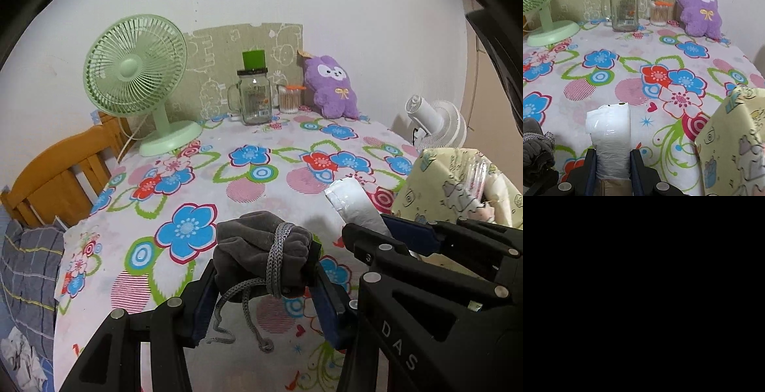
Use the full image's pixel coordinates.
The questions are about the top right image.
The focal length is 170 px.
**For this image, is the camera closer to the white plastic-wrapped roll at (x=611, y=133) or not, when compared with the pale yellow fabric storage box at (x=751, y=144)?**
No

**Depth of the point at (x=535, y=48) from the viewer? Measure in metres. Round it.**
~0.38 m

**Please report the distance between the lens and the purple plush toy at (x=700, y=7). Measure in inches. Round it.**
~17 in

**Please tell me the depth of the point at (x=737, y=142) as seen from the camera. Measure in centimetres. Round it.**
~11 cm

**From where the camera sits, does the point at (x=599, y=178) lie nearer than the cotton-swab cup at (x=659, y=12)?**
Yes

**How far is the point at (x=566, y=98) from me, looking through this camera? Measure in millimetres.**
~242 mm

